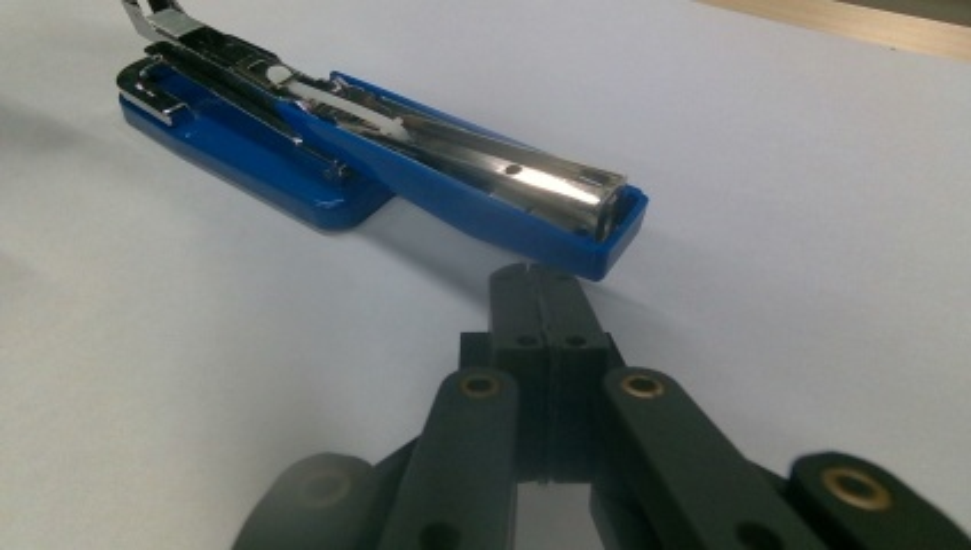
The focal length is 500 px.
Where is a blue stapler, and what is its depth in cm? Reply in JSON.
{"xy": [326, 143], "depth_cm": 15.2}
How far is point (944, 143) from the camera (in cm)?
18.6
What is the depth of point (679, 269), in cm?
15.0
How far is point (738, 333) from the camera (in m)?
0.14
